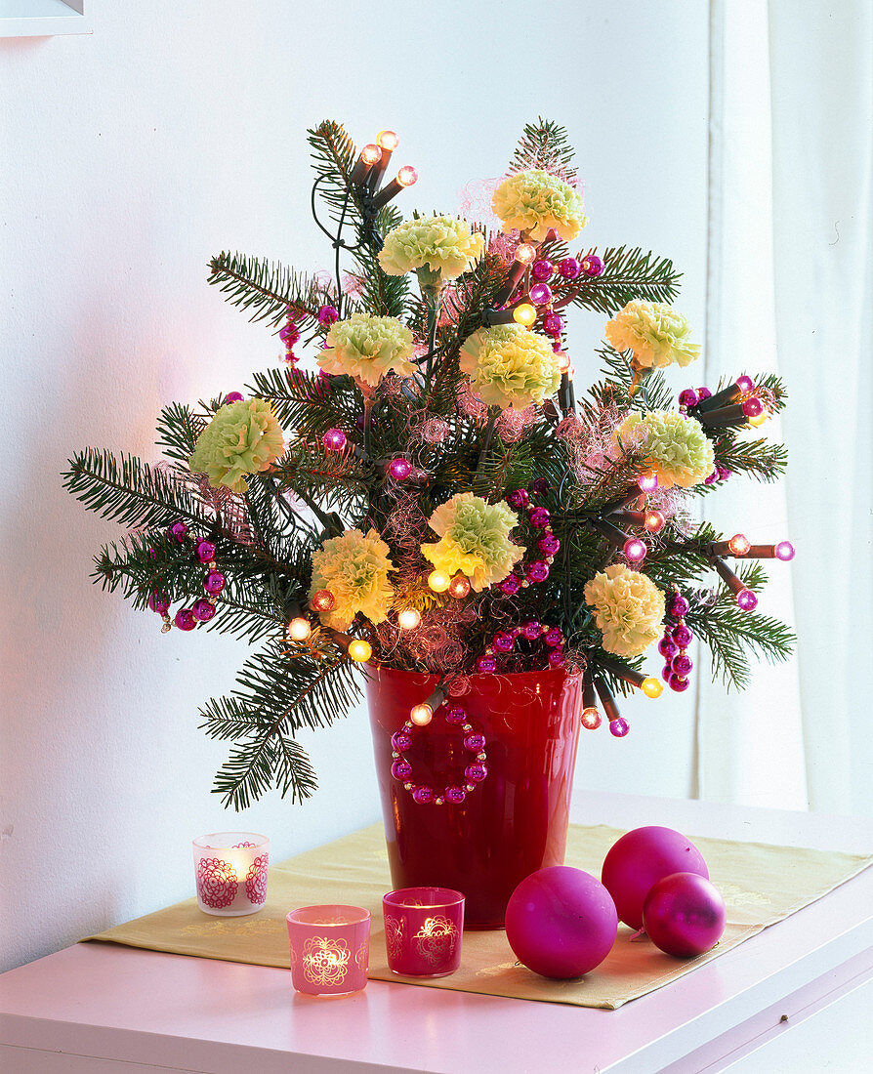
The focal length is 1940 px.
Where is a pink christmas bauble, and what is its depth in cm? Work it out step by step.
Pixel: (561, 923)
Edge pixels: (528, 877), (593, 968)
Apparent size = √((593 − 528)² + (968 − 877)²) = 112 px
True size ≈ 8.0 cm
Depth = focal length × true size / apparent size = 1940 × 8.0 / 112 = 138.6 cm
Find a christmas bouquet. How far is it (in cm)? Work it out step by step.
Pixel: (446, 470)
Edge pixels: (98, 566), (779, 384)
Apparent size = √((779 − 98)² + (566 − 384)²) = 705 px
True size ≈ 54.0 cm
Depth = focal length × true size / apparent size = 1940 × 54.0 / 705 = 148.6 cm
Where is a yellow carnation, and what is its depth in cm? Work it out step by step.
Pixel: (474, 539)
Edge pixels: (436, 509), (511, 570)
Apparent size = √((511 − 436)² + (570 − 509)²) = 97 px
True size ≈ 6.9 cm
Depth = focal length × true size / apparent size = 1940 × 6.9 / 97 = 138.0 cm
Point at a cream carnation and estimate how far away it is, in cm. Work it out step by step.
Pixel: (431, 248)
Edge pixels: (379, 254), (483, 244)
Apparent size = √((483 − 379)² + (254 − 244)²) = 104 px
True size ≈ 7.6 cm
Depth = focal length × true size / apparent size = 1940 × 7.6 / 104 = 141.8 cm
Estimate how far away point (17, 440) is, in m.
1.476
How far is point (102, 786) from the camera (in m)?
1.576
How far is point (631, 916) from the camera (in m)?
1.509
